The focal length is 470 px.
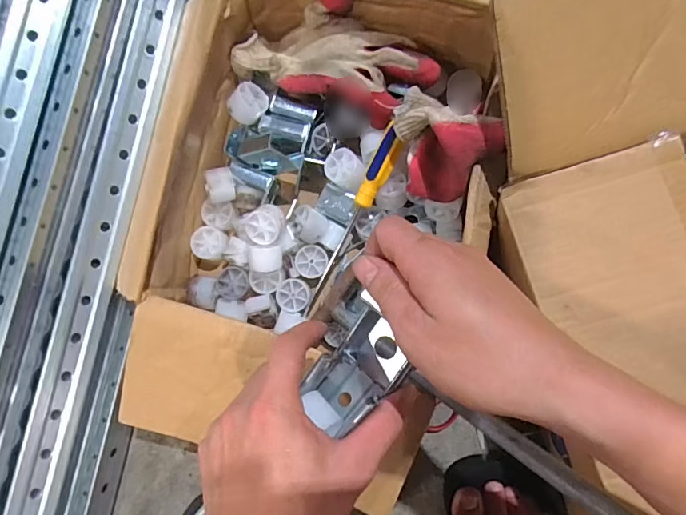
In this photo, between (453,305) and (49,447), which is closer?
(453,305)

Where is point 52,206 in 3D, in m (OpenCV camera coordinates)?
(-0.263, -0.046, 0.421)

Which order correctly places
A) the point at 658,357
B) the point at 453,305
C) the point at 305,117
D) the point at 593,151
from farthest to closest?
the point at 305,117
the point at 593,151
the point at 658,357
the point at 453,305

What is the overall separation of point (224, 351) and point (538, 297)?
0.847ft

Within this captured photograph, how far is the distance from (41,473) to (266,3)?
50.4 cm

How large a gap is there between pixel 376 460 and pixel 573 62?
12.03 inches

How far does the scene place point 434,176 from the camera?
426 millimetres

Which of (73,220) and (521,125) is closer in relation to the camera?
(521,125)

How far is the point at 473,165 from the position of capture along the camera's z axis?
1.278 ft

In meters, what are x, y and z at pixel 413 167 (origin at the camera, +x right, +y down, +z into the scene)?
(0.064, -0.081, 0.419)

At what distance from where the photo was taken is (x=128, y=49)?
459 mm

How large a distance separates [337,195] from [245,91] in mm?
137

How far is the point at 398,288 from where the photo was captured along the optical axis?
0.798ft

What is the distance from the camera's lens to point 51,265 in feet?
1.403

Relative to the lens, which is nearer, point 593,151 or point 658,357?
point 658,357

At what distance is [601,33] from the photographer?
33.5cm

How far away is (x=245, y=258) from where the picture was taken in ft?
1.563

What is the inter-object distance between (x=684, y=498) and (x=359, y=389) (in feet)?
0.575

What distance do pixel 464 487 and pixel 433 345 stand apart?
300mm

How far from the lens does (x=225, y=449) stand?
0.259m

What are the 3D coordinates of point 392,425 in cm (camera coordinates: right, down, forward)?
(2.9, 9.8, 27.1)

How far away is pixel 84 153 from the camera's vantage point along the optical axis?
439 mm

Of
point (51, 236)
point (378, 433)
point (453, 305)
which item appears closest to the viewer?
point (453, 305)
